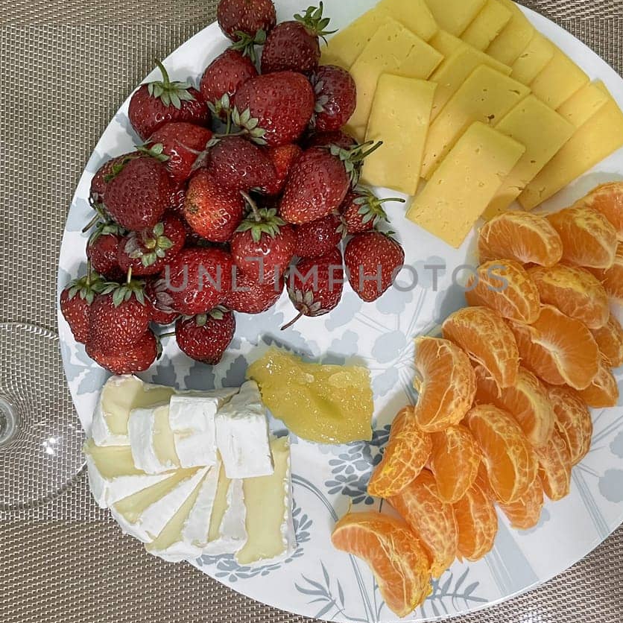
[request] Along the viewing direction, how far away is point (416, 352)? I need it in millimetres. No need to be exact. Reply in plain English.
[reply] Close to 405 millimeters.
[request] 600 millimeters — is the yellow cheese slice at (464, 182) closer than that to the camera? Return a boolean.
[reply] True
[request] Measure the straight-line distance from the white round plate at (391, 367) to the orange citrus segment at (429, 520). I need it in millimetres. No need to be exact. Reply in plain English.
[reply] Roughly 63 millimeters in a straight line.
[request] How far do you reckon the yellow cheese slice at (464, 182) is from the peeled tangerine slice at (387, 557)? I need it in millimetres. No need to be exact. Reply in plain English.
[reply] My estimate is 147 millimeters.
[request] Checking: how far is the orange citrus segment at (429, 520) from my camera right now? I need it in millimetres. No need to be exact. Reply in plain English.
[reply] Close to 388 millimeters.
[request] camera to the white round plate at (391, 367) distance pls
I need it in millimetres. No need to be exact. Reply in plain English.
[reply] About 411 millimeters.
